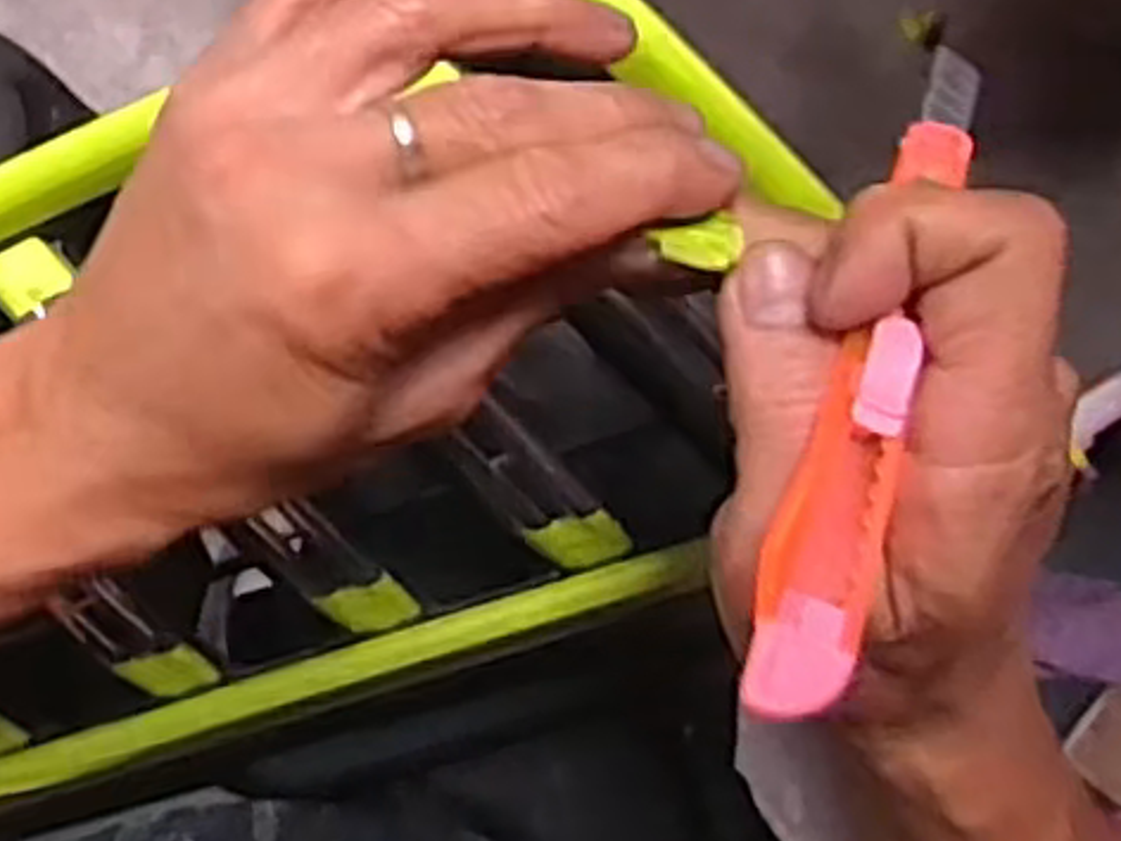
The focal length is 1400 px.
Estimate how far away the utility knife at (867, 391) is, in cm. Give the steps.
Edges: (935, 45), (794, 720)
True size parallel to the image plane ~ 12.2 cm
Size in pixels = sqrt((935 - 794)**2 + (720 - 45)**2) = 690 px
Distance from the camera = focal length * true size / size in pixels = 1400 * 12.2 / 690 = 24.8 cm
